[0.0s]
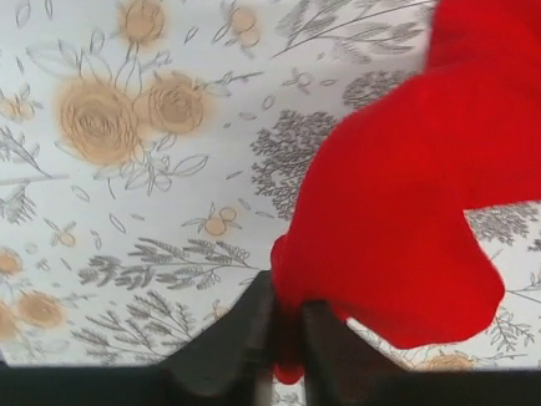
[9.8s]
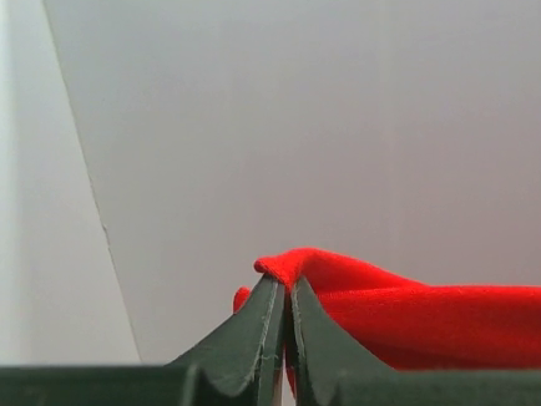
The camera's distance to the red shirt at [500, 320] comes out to 6 inches.
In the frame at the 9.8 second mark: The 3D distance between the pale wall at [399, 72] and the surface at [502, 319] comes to 19 inches.
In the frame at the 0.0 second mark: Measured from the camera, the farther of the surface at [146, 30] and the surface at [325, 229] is the surface at [146, 30].
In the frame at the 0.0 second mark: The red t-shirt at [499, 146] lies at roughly 8 inches from the camera.
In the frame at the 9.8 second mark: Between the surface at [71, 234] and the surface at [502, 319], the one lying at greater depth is the surface at [71, 234].
